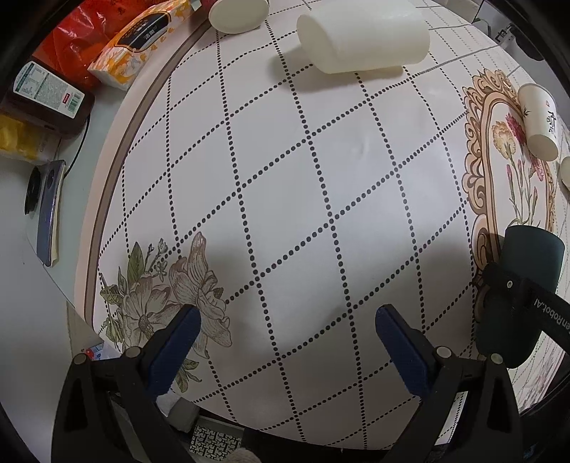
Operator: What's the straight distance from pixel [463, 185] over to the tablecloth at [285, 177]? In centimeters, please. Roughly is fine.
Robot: 23 cm
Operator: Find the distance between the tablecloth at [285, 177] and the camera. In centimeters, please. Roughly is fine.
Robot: 23 cm
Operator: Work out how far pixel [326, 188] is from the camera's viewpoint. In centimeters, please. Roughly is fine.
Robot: 22 cm
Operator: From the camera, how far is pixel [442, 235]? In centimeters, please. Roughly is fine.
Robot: 21 cm
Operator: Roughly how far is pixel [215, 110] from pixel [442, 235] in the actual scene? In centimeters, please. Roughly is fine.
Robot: 32 cm
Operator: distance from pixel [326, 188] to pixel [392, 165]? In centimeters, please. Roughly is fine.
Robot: 8 cm
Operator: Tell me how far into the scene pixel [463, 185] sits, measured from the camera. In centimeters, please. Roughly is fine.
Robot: 21 cm
